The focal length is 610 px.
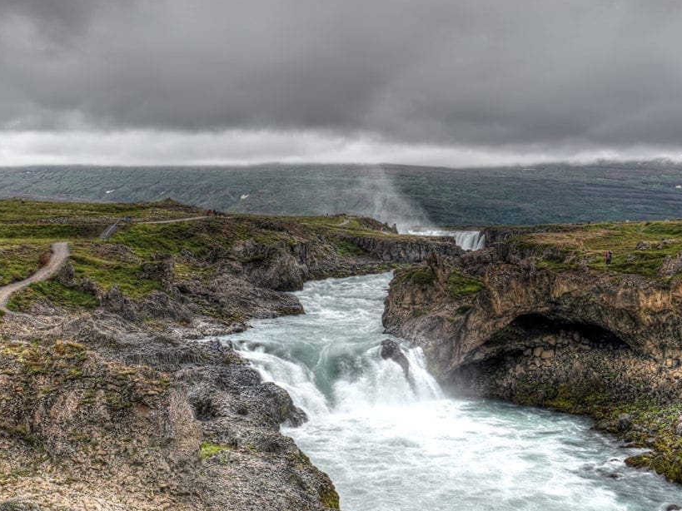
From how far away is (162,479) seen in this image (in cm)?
2405

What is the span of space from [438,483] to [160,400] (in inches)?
718

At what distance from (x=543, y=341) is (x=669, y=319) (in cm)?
1054

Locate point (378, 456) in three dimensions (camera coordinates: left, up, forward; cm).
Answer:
(-251, -1351, 3977)

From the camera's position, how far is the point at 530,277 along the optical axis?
55.0 meters

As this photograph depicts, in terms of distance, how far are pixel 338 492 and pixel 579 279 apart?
31044 mm

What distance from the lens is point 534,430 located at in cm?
4546

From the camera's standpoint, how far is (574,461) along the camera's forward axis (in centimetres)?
3926

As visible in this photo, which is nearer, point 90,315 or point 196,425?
point 196,425

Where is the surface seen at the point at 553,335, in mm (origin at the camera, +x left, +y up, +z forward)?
(-19414, -7498, 55281)

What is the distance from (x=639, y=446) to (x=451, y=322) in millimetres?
23266

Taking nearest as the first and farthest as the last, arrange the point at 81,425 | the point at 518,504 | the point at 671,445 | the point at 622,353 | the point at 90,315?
the point at 81,425
the point at 518,504
the point at 671,445
the point at 622,353
the point at 90,315

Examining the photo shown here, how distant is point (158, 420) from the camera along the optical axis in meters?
25.1

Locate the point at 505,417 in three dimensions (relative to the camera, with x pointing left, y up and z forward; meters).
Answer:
(-13.55, -13.41, 49.14)

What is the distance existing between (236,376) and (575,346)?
3003 centimetres

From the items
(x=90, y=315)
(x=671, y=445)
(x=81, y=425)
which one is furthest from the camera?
(x=90, y=315)

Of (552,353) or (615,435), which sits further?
(552,353)

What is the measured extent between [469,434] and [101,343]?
3056cm

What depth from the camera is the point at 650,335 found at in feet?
163

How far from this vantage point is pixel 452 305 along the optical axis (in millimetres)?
65839

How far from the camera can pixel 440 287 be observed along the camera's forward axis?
70.6m

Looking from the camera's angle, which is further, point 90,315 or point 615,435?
point 90,315

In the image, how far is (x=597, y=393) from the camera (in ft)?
164
